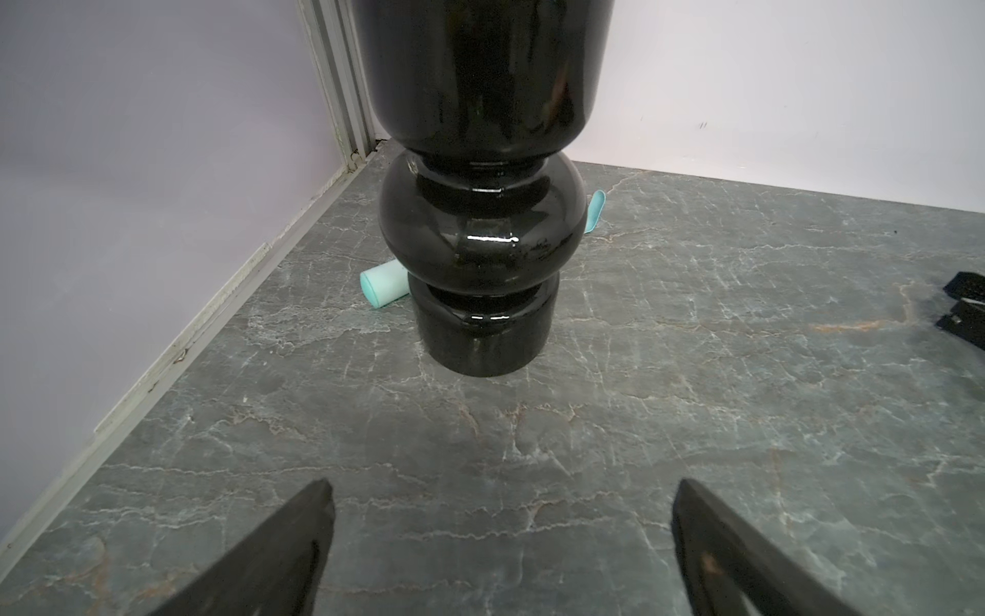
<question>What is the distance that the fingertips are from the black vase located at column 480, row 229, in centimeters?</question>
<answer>9.8</answer>
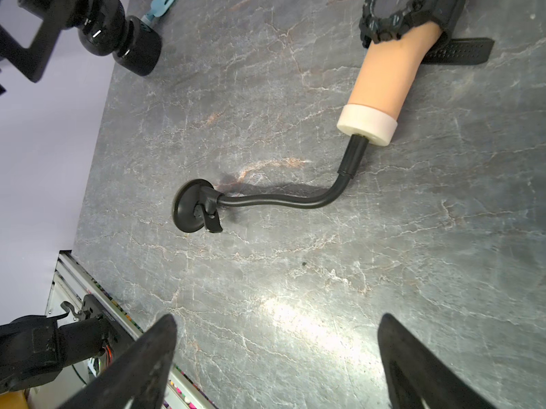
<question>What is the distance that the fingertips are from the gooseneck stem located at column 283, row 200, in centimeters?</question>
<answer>16.0</answer>
